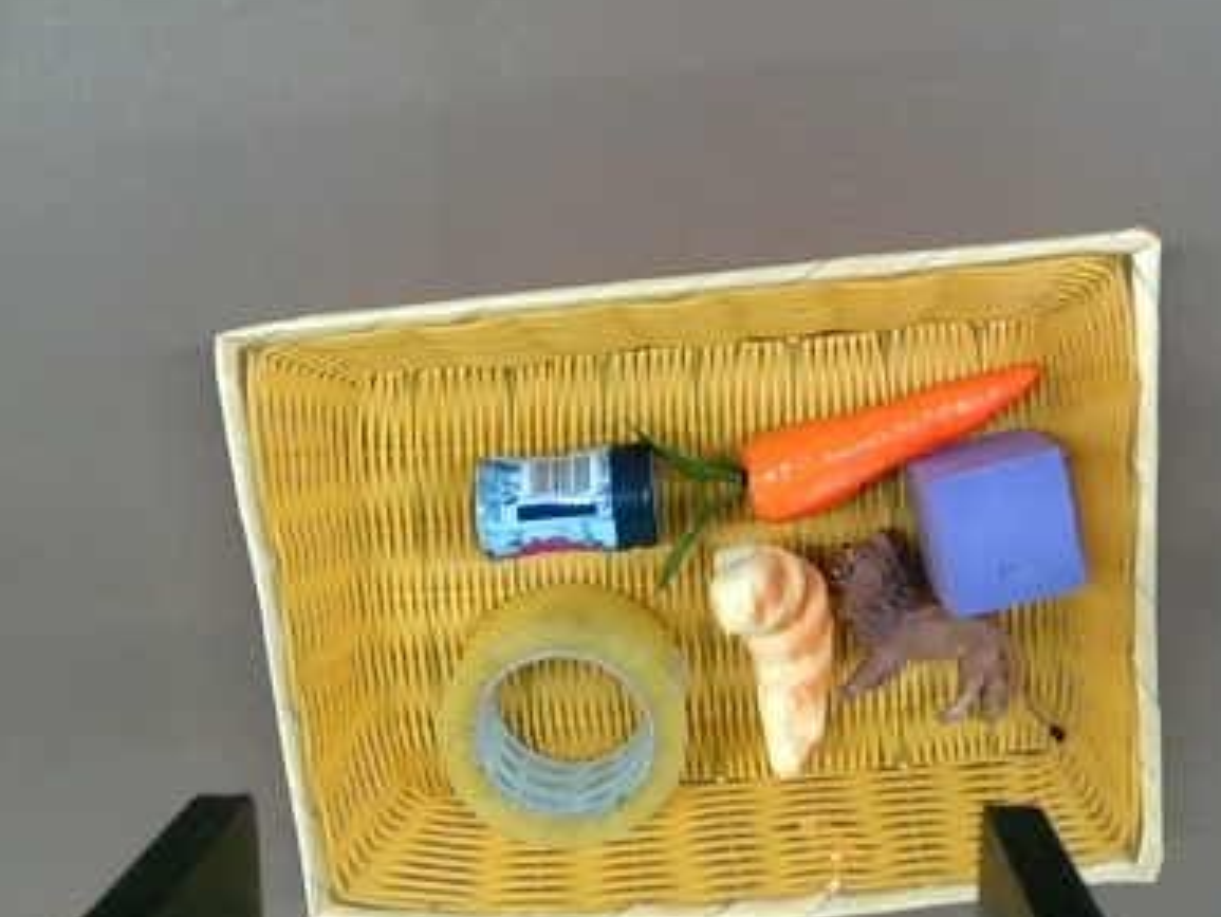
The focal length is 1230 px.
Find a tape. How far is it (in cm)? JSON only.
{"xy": [553, 801], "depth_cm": 56.2}
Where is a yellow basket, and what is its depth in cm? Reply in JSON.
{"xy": [363, 414], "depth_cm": 56.5}
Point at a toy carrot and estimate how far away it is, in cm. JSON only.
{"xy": [800, 468], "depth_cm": 53.6}
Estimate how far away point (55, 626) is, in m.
0.590
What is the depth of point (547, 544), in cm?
53.4
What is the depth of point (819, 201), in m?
0.553
